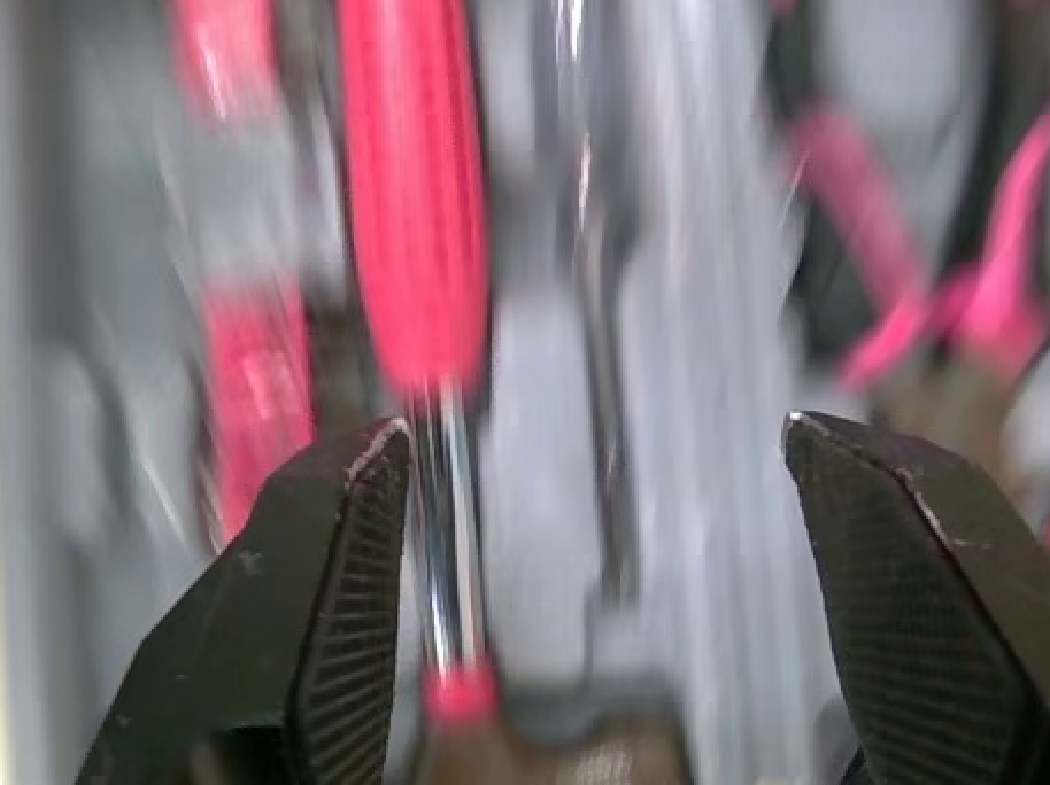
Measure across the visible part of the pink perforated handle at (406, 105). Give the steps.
Actual span ≈ 2.2 cm
Edges: (347, 110), (473, 101)
Apparent span = √((473 − 347)² + (110 − 101)²) = 126 px
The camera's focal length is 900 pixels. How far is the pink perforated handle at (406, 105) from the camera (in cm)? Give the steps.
Depth = focal length × actual span ÷ apparent span = 900 × 2.2 ÷ 126 = 15.7 cm
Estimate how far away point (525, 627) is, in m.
0.16
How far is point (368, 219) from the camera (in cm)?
15.9
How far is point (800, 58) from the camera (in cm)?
17.2
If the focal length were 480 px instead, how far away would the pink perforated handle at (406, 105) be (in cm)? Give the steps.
Depth = focal length × actual span ÷ apparent span = 480 × 2.2 ÷ 126 = 8.4 cm
